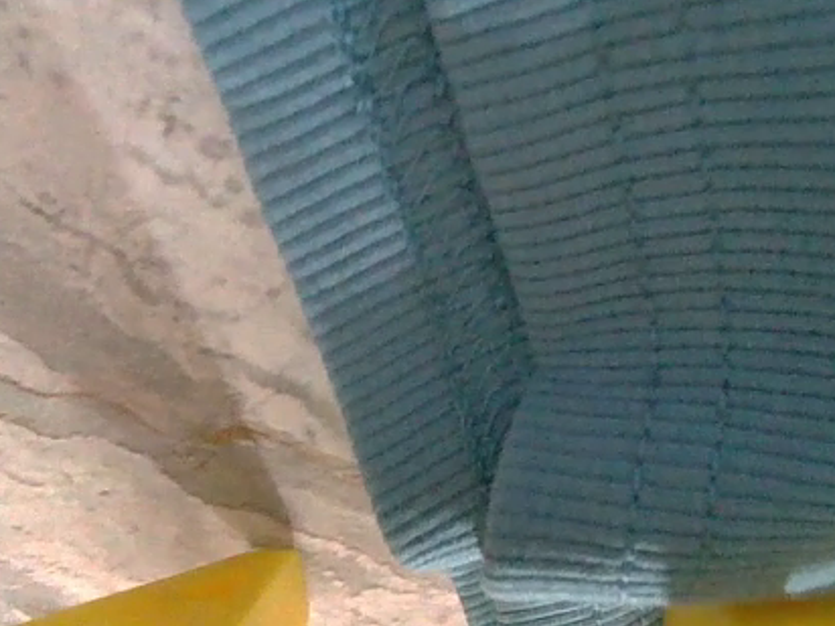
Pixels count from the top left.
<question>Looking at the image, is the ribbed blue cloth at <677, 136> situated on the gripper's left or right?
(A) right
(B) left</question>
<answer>A</answer>
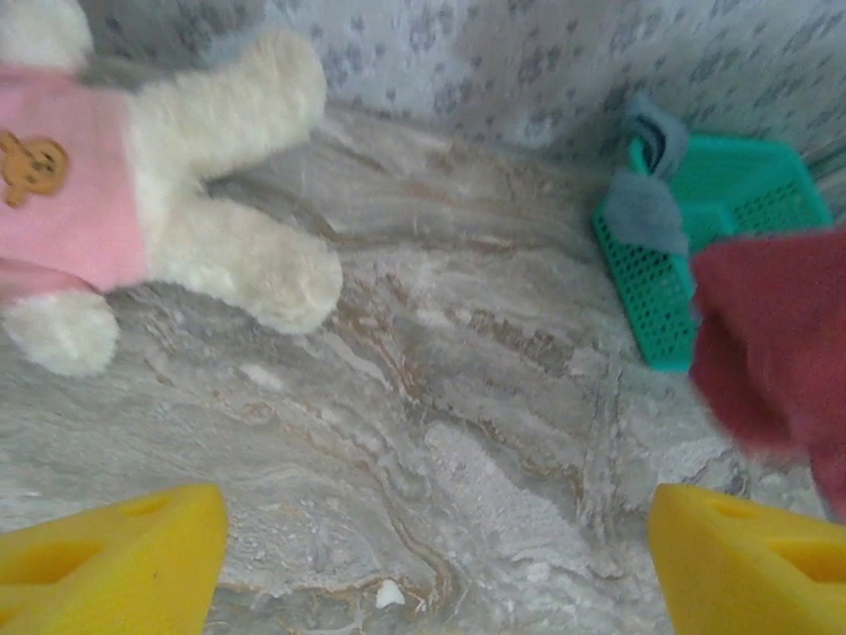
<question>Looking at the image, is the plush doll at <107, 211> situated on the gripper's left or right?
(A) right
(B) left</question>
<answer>B</answer>
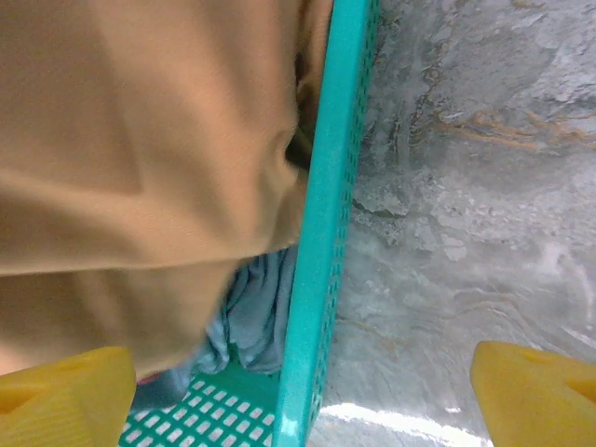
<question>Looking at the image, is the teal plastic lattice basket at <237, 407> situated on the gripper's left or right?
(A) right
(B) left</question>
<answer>B</answer>
